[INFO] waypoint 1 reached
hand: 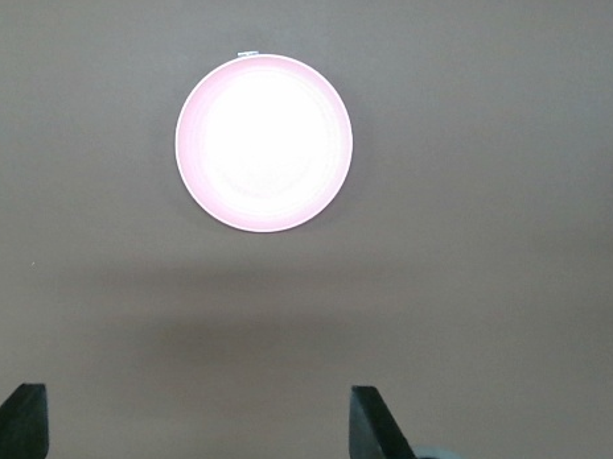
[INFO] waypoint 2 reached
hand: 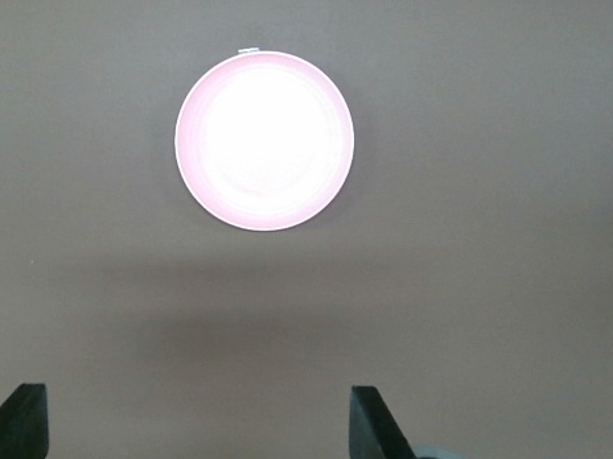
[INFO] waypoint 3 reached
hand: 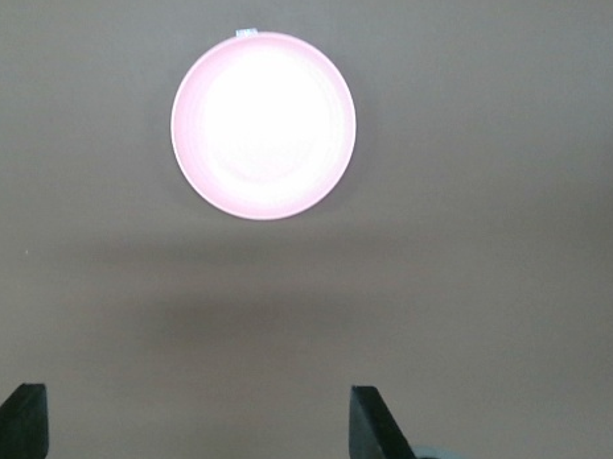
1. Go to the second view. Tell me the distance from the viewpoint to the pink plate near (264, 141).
The depth is 59cm.
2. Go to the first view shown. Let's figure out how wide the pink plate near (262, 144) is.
Maybe 20cm.
